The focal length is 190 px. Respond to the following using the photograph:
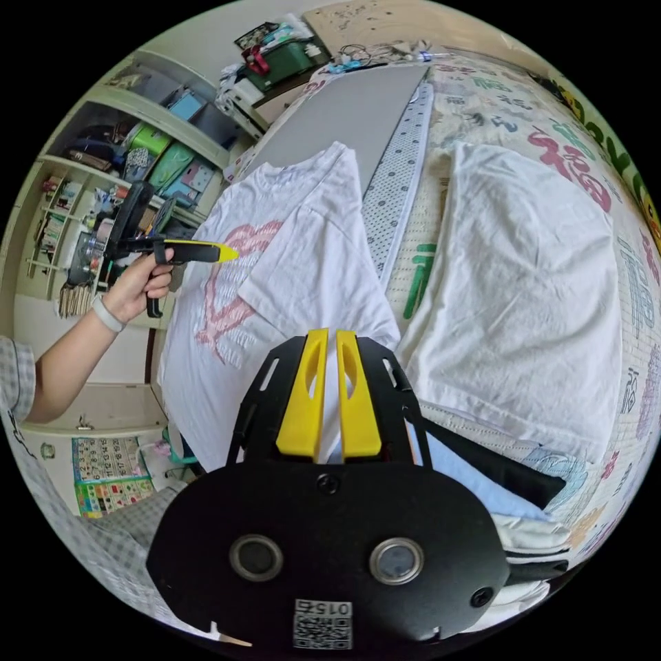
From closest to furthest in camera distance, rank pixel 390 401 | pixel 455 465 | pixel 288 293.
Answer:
pixel 390 401
pixel 455 465
pixel 288 293

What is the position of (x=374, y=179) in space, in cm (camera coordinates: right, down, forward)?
(7.5, -27.5, 27.1)

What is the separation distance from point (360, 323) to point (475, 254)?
170 mm

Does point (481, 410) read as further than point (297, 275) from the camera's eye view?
No

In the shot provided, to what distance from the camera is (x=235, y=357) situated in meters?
0.360

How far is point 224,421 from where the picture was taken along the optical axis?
1.173ft

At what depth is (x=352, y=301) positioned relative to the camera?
10.33 inches

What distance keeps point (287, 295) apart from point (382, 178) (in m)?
0.263

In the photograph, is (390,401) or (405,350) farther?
(405,350)

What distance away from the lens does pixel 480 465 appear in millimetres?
157

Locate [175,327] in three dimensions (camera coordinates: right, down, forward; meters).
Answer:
(-0.510, -0.033, 0.522)

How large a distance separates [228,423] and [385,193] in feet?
1.698

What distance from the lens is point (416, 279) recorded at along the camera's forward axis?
237 mm

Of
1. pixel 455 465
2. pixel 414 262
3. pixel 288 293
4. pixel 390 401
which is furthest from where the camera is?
pixel 288 293

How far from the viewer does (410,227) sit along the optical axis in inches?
9.63

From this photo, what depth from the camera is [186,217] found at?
148.3cm

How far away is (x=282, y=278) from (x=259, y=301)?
6.3 centimetres

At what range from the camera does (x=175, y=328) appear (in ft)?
1.715

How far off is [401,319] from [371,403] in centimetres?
18.9

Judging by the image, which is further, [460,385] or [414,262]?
[414,262]

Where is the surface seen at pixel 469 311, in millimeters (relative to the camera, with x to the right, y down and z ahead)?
(155, -29, 187)

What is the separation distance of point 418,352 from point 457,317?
62mm

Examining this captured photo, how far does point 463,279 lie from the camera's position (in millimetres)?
192
